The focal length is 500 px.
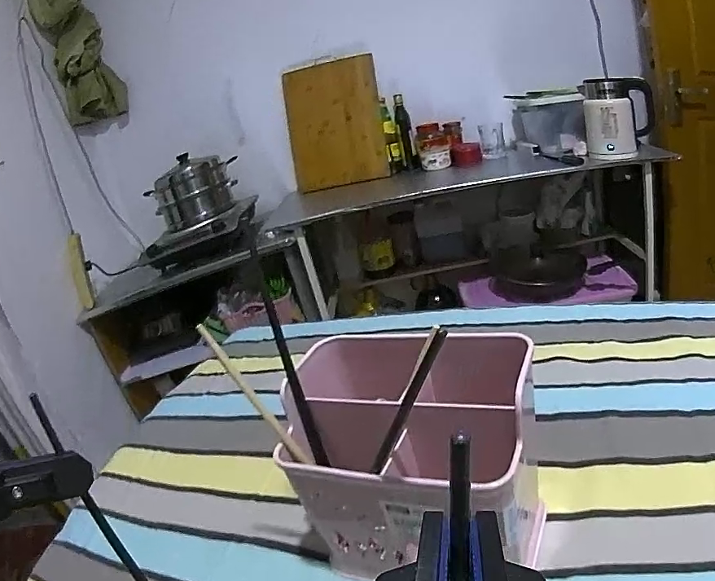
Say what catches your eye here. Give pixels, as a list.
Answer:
- pink divided utensil holder [448,498]

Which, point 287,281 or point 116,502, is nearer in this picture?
point 116,502

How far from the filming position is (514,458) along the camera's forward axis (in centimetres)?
23.1

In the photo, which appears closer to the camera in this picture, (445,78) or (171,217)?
(171,217)

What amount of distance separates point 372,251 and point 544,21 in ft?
3.334

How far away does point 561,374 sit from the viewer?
0.451 meters

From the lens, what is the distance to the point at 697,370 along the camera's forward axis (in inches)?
15.43

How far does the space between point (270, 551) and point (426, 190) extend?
3.599 ft

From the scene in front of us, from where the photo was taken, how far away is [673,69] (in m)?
1.203

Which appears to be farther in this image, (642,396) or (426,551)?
(642,396)

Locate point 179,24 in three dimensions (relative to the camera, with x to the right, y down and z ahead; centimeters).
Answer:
(-66.7, -97.3, 154.2)

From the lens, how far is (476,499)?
223mm

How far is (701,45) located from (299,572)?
168.9 centimetres

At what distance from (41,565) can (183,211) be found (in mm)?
1181

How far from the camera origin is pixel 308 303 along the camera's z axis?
1423mm

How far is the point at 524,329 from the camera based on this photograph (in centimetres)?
56.9

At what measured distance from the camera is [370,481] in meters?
0.250

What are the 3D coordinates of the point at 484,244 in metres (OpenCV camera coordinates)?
(0.423, -0.164, 1.660)
